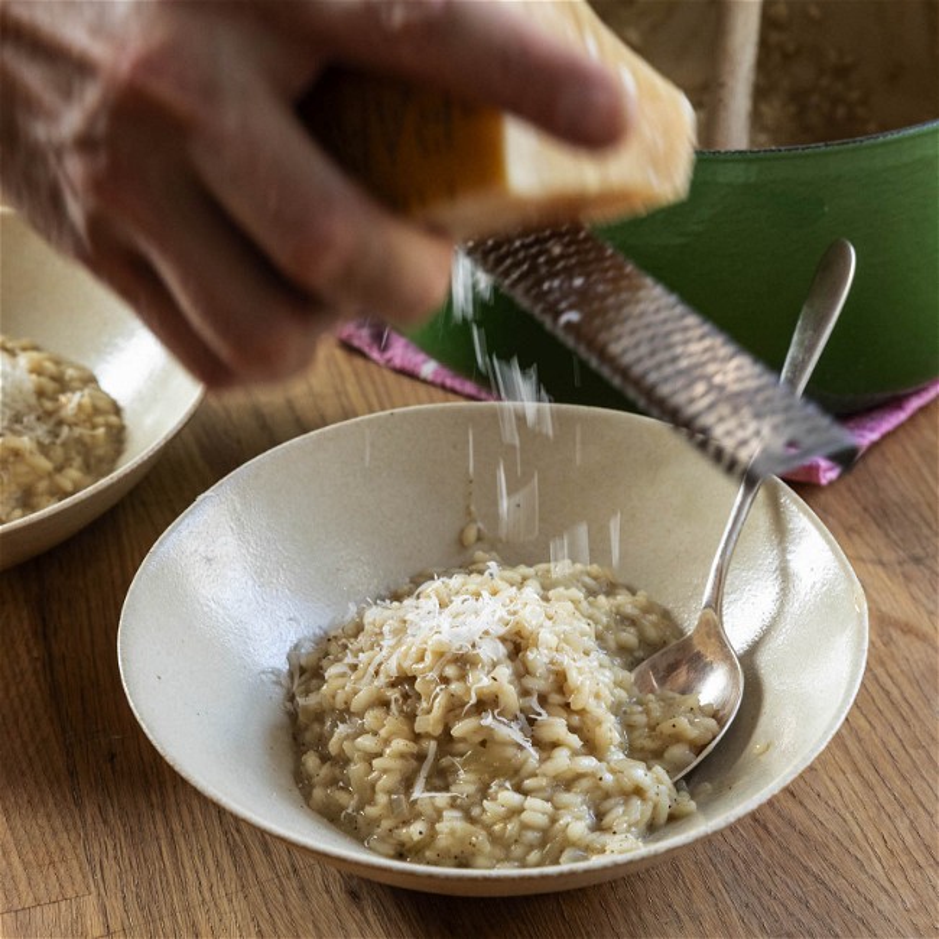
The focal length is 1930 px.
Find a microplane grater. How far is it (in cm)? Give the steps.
Position in the image: (660, 350)
Edge pixels: (476, 240), (845, 462)
Size in pixels = √((845 - 476)² + (462 - 240)²) = 431 px
Real size ≈ 11.2 cm
Distance from the camera = focal length × real size / size in pixels = 1930 × 11.2 / 431 = 50.2 cm
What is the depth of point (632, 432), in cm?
68.1
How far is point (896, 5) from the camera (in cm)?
80.4
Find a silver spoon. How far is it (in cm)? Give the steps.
Position in the image: (707, 639)
Edge pixels: (672, 777), (841, 240)
Size in pixels = √((841 - 672)² + (777 - 240)²) = 563 px
Real size ≈ 18.4 cm
Distance from the camera = focal length × real size / size in pixels = 1930 × 18.4 / 563 = 63.1 cm
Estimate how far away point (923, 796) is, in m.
0.60
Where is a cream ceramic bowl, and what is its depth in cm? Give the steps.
Position in the image: (413, 525)
Edge pixels: (124, 611), (858, 588)
Size in pixels = √((858 - 124)² + (611 - 588)²) = 734 px
Real size ≈ 24.8 cm
Distance from the camera = focal length × real size / size in pixels = 1930 × 24.8 / 734 = 65.2 cm
